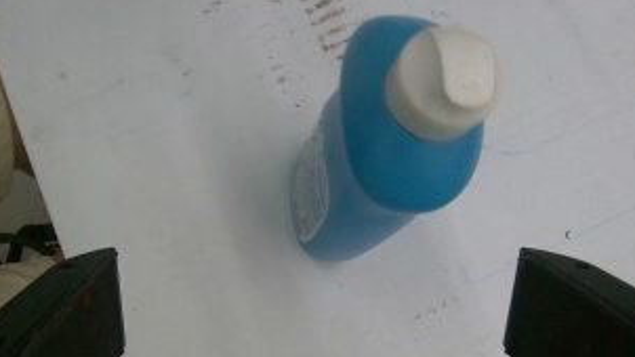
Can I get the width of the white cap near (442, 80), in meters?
0.030 meters
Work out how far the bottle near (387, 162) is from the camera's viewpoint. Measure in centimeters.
15.4 centimeters
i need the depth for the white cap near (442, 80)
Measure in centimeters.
12.8 centimeters
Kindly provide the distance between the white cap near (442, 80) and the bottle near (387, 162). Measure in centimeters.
3.3 centimeters
